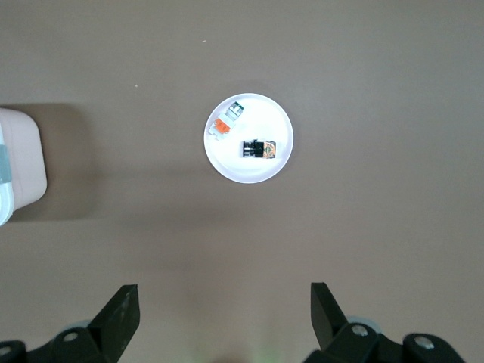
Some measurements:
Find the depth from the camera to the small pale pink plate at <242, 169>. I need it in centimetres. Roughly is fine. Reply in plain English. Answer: In this image, the depth of the small pale pink plate at <242, 169> is roughly 63 cm.
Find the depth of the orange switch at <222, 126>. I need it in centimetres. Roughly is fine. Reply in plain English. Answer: In this image, the depth of the orange switch at <222, 126> is roughly 59 cm.
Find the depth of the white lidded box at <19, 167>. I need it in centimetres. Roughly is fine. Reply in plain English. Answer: In this image, the depth of the white lidded box at <19, 167> is roughly 54 cm.
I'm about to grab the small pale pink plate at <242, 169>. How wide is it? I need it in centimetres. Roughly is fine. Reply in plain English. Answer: Edge to edge, the small pale pink plate at <242, 169> spans 19 cm.
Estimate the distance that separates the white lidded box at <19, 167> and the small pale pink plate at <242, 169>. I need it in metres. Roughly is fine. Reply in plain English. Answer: Straight-line distance, the white lidded box at <19, 167> to the small pale pink plate at <242, 169>: 0.43 m.
